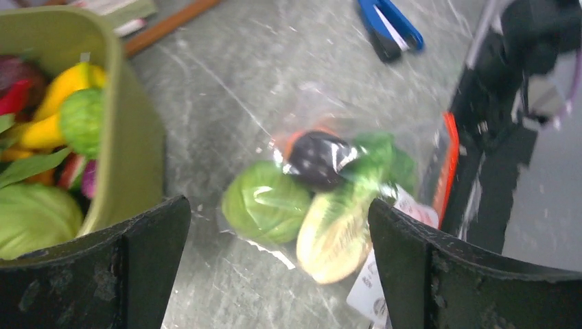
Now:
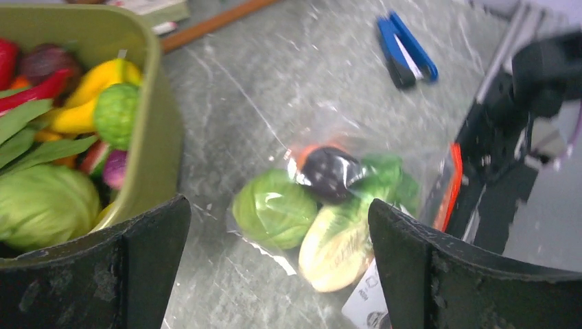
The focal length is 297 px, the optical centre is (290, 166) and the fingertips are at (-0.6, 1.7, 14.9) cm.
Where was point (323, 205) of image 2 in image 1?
[316, 194]
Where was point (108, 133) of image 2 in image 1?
[78, 144]
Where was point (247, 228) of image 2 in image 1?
[239, 226]
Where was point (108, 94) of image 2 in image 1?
[71, 102]
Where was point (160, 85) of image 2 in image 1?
[128, 86]
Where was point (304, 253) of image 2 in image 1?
[301, 246]
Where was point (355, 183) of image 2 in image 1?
[346, 166]
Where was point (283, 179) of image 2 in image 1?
[270, 171]
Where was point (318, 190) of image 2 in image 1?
[308, 179]
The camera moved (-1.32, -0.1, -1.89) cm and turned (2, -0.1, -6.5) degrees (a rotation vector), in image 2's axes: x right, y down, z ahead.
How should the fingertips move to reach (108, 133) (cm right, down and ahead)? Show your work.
Match in image 1: (78, 144)
Lens distortion: small
With the camera's turn undone = (78, 144) rotated by (-2, 0.1, 6.5) degrees = (83, 131)
Parallax in x = 83 - 108 = -25 px
Pixels from centre = 83 - 290 = -207 px
Depth = (focal length × move right - pixels from centre × move ahead) / parallax = (297 × (-1.32) - (-207) × (-1.89)) / (-25) = (-392.04 - 391.23) / (-25) = -783.27 / (-25) = 31.3 cm
Right of the camera = (x - centre x) × depth / focal length = (108 - 290) × 31.3 / 297 = -19.2 cm
Down from the camera = (y - centre y) × depth / focal length = (133 - 166) × 31.3 / 297 = -3.5 cm
From the fingertips = (right, down, depth) - fingertips = (-19.2, -3.5, 31.3) - (-0.6, 1.7, 14.9) = (-18.6, -5.2, 16.4) cm
Between the fingers? no
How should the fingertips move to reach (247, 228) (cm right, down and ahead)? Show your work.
Match in image 1: (239, 226)
Lens distortion: small
With the camera's turn undone = (239, 226) rotated by (-2, 0.1, 6.5) degrees = (232, 231)
Parallax in x = 232 - 247 = -15 px
Pixels from centre = 232 - 290 = -58 px
Depth = (focal length × move right - pixels from centre × move ahead) / parallax = (297 × (-1.32) - (-58) × (-1.89)) / (-15) = (-392.04 - 109.62) / (-15) = -501.66 / (-15) = 33.4 cm
Right of the camera = (x - centre x) × depth / focal length = (247 - 290) × 33.4 / 297 = -4.8 cm
Down from the camera = (y - centre y) × depth / focal length = (228 - 166) × 33.4 / 297 = 7.0 cm
From the fingertips = (right, down, depth) - fingertips = (-4.8, 7.0, 33.4) - (-0.6, 1.7, 14.9) = (-4.2, 5.3, 18.5) cm
Between the fingers? no
